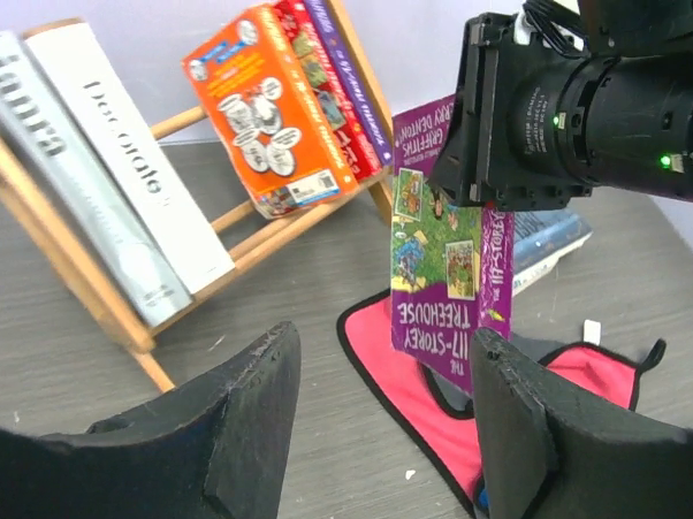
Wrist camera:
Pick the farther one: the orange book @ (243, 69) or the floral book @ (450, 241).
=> Seen from the camera, of the orange book @ (243, 69) and the floral book @ (450, 241) the further one is the orange book.
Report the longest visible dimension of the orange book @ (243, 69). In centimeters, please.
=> From one end to the other, the orange book @ (243, 69) is roughly 19.3 centimeters.
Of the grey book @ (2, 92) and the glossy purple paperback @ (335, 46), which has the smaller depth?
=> In this photo, of the grey book @ (2, 92) and the glossy purple paperback @ (335, 46), the one closer to the camera is the grey book.
